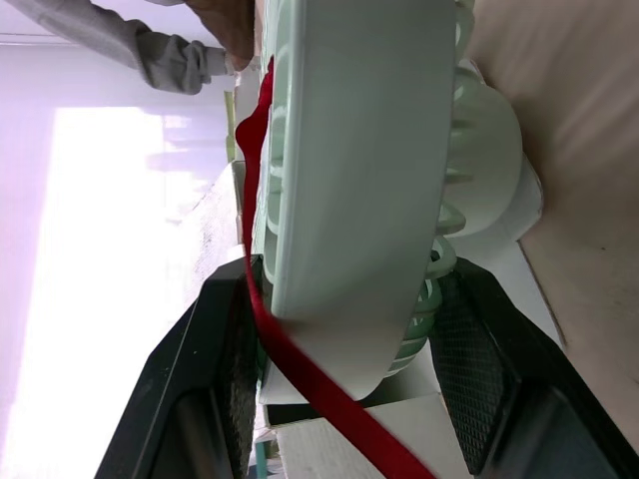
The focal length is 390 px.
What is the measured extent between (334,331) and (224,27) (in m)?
0.896

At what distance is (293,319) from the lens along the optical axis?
6.8 cm

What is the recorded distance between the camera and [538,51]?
0.104 m

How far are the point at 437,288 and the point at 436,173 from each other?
2.8 cm

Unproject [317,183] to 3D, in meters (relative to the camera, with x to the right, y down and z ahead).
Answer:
(0.000, -0.009, 0.060)

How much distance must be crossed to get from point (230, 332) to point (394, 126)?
42mm

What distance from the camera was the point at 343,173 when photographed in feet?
0.198

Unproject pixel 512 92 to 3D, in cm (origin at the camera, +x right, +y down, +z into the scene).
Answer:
(5.7, -4.3, 11.5)

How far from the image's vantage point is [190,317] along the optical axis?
0.217ft

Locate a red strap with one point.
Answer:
(300, 370)

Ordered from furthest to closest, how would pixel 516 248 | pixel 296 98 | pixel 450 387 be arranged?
pixel 516 248 → pixel 450 387 → pixel 296 98

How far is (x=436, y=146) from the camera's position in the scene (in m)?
0.061

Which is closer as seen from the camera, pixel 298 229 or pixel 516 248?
pixel 298 229

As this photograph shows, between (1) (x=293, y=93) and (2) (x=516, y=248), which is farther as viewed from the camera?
(2) (x=516, y=248)

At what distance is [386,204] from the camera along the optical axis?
6.2 centimetres

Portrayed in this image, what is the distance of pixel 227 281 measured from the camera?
0.074 m

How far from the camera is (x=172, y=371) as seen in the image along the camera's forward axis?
0.197 ft

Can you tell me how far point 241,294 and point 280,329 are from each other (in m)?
0.011
